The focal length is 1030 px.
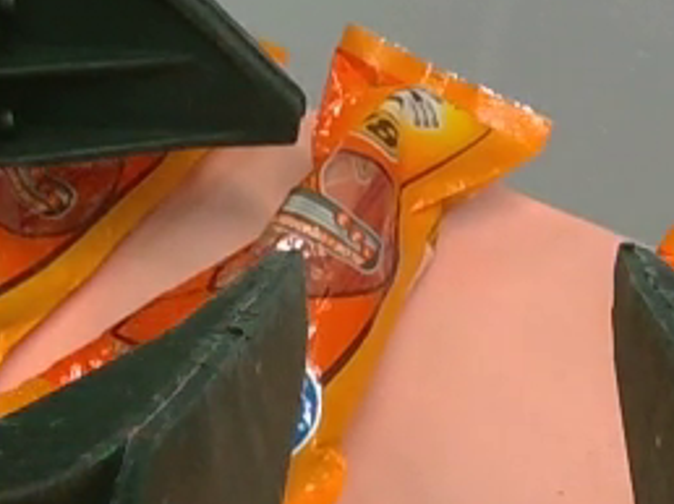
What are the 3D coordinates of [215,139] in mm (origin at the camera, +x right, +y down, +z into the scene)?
(-31, -29, 271)

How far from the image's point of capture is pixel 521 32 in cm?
50.2

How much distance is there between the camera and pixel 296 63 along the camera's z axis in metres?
0.634

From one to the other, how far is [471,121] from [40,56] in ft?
0.386

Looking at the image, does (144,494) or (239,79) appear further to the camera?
(239,79)

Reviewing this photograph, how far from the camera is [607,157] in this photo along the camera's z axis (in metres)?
0.496

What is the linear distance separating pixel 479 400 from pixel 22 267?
0.387 ft

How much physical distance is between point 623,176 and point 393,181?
0.828ft

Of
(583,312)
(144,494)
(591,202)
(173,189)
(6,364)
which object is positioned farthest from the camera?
(591,202)

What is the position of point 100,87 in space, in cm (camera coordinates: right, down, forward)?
(-5.7, -4.0, 25.5)

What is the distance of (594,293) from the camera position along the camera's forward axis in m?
0.300

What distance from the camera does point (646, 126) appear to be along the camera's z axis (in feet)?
1.548

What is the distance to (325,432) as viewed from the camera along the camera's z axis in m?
0.231

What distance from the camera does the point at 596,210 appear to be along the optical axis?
0.513 meters

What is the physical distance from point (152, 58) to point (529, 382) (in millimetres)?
127

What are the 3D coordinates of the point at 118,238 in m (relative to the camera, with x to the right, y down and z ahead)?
(-0.059, -0.004, 0.292)

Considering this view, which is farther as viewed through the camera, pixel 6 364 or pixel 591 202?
pixel 591 202

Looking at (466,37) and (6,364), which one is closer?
(6,364)

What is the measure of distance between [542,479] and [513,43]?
30.6 centimetres

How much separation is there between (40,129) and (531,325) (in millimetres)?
139

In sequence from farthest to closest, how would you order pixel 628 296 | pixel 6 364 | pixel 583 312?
pixel 583 312 > pixel 6 364 > pixel 628 296

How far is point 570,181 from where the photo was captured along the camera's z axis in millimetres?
519

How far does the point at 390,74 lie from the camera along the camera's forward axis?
0.302 meters
